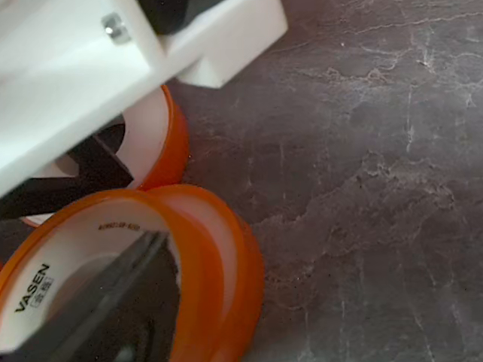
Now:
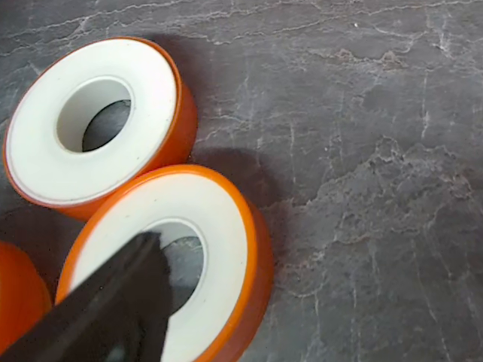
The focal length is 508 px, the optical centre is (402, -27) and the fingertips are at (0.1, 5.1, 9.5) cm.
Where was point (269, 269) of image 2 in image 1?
[260, 283]
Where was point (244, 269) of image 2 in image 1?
[236, 283]
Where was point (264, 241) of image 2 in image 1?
[255, 256]
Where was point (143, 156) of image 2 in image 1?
[137, 176]
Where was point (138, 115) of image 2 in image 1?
[132, 138]
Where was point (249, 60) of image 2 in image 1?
[240, 82]
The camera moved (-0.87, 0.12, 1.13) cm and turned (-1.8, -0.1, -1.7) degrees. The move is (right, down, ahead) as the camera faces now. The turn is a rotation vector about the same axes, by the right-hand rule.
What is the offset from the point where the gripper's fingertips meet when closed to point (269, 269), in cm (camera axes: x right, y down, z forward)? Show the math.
In image 1: (260, 283)
Lens distortion: small
With the camera's turn undone = (260, 283) rotated by (1.8, 0.1, 1.7) degrees = (255, 257)
Disparity in x = 255 − 269 = -14 px
Pixels from centre = 255 − 402 = -147 px
Depth = (focal length × move right − pixels from centre × move ahead) / disparity = (508 × (-0.87) − (-147) × 1.13) / (-14) = (-441.96 − (-166.11)) / (-14) = -275.85 / (-14) = 19.7 cm
Right of the camera ≈ -5.2 cm
Down from the camera ≈ 10.7 cm
Offset = (right, down, depth) − fingertips = (-5.2, 10.7, 19.7) − (0.1, 5.1, 9.5) = (-5.3, 5.6, 10.2) cm
Is that point where the fingertips would close? no
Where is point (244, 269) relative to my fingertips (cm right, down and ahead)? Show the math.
In image 1: (236, 283)
Lens distortion: small
With the camera's turn undone = (236, 283) rotated by (1.8, 0.1, 1.7) degrees = (231, 256)
Disparity in x = 231 − 244 = -13 px
Pixels from centre = 231 − 402 = -171 px
Depth = (focal length × move right − pixels from centre × move ahead) / disparity = (508 × (-0.87) − (-171) × 1.13) / (-13) = (-441.96 − (-193.23)) / (-13) = -248.73 / (-13) = 19.1 cm
Right of the camera ≈ -6.0 cm
Down from the camera ≈ 10.4 cm
Offset = (right, down, depth) − fingertips = (-6.0, 10.4, 19.1) − (0.1, 5.1, 9.5) = (-6.1, 5.3, 9.6) cm
Is that point where the fingertips would close? no
